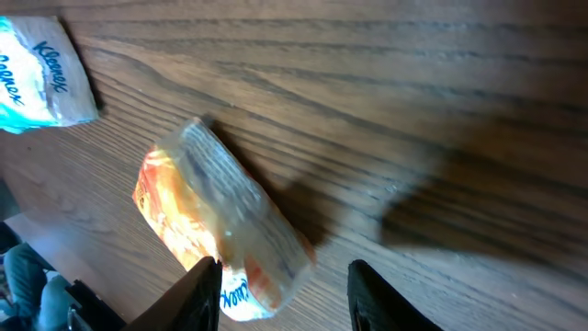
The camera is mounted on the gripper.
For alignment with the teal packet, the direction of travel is left.
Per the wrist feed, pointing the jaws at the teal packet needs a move up.
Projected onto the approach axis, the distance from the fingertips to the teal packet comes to 0.071 metres.
